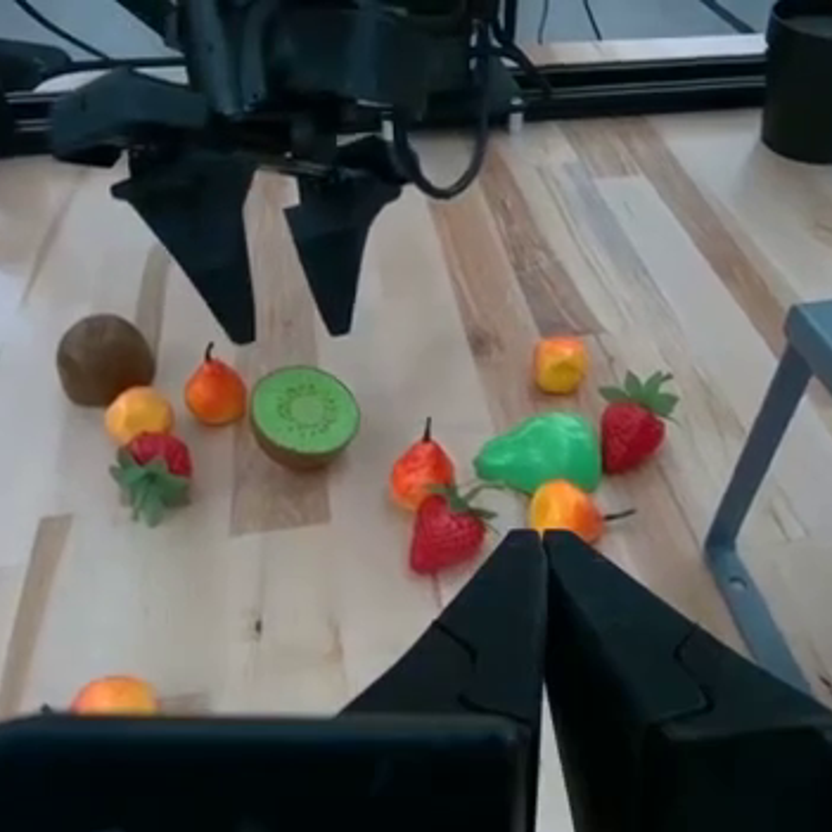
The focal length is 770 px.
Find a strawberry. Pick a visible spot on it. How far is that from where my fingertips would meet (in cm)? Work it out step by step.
Where the fingertips would meet: pixel (545, 561), depth ≈ 10.9 cm
Strawberry: pixel (641, 404), depth ≈ 38.3 cm
Ahead = object depth − fingertip depth = 38.3 − 10.9 = 27.4 cm
Right of the fingertips ≈ 7.4 cm
Down from the fingertips ≈ -3.2 cm
Distance = √(ahead² + right² + down²) = √(27.4² + 7.4² + (-3.2)²) = 28.6 cm
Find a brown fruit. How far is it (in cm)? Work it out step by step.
Location: (103, 344)
Opposite edges: (63, 378), (144, 338)
Apparent span = √((144 − 63)² + (378 − 338)²) = 90 px
True span ≈ 4.5 cm
Depth = focal length × true span ÷ apparent span = 770 × 4.5 ÷ 90 = 38.5 cm
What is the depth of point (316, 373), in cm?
37.8
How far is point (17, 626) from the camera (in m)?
0.316
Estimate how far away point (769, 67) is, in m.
0.613
